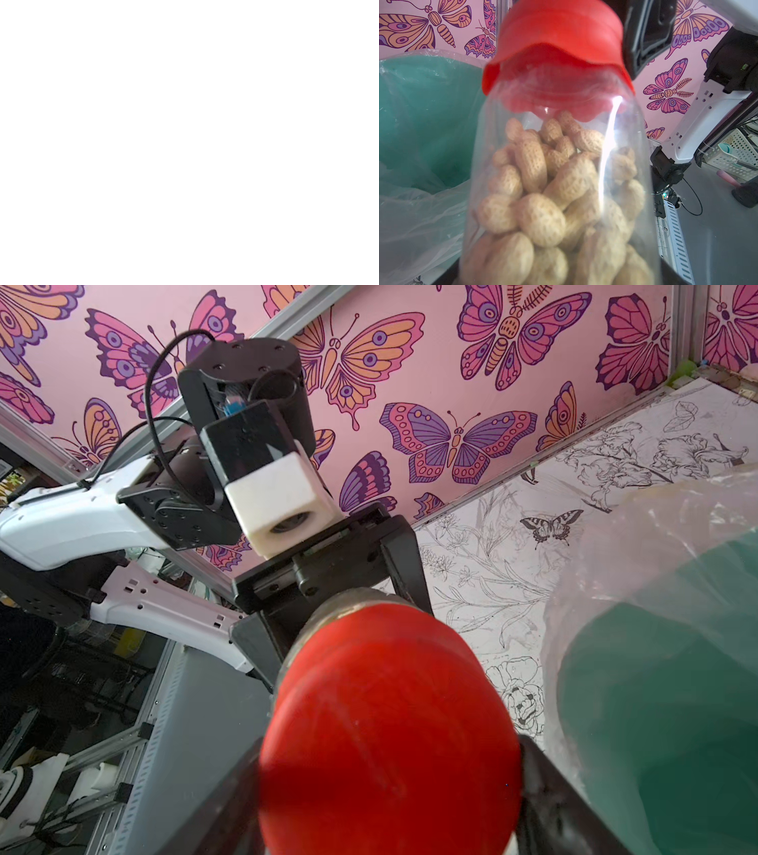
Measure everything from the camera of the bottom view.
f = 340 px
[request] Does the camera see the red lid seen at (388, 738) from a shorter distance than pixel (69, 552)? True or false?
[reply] true
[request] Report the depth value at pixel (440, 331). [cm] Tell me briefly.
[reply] Along the camera's viewing axis, pixel (440, 331) is 53.1 cm out.
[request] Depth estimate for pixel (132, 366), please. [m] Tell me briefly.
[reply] The depth of pixel (132, 366) is 0.539 m.
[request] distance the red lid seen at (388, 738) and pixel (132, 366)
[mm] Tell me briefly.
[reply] distance from the red lid seen at (388, 738) to pixel (132, 366) is roughly 687 mm
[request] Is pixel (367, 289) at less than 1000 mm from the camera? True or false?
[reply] true
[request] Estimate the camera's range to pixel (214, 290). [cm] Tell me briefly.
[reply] The camera is separated from pixel (214, 290) by 48.3 cm.
